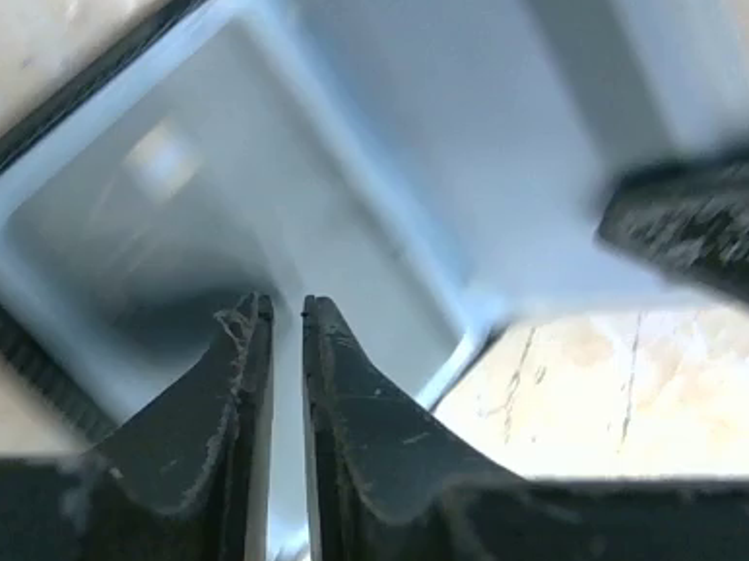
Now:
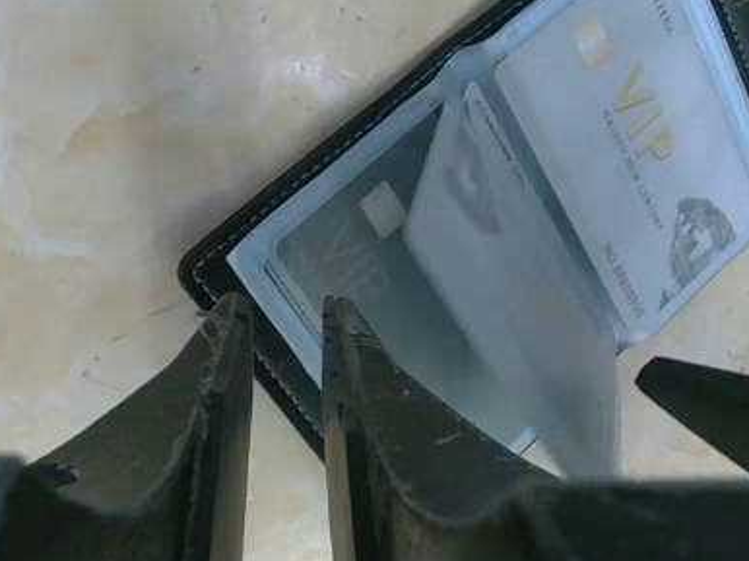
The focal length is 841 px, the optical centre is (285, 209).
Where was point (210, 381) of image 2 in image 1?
on the gripper
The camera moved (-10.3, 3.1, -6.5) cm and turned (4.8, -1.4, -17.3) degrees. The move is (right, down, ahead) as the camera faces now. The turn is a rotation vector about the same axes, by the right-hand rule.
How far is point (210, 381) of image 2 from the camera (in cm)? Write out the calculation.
Same point in image 1: it moves with the camera, so can't triangulate
Depth ≈ 10.4 cm
